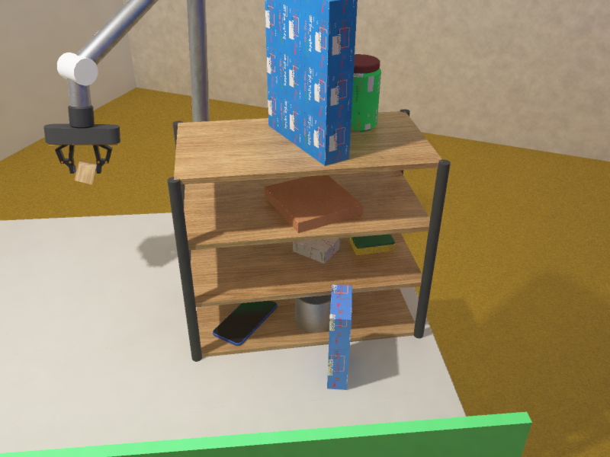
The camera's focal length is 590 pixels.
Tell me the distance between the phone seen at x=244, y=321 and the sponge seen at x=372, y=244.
1.1 feet
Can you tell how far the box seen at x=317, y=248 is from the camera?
4.2 feet
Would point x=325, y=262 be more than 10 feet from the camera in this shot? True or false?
false
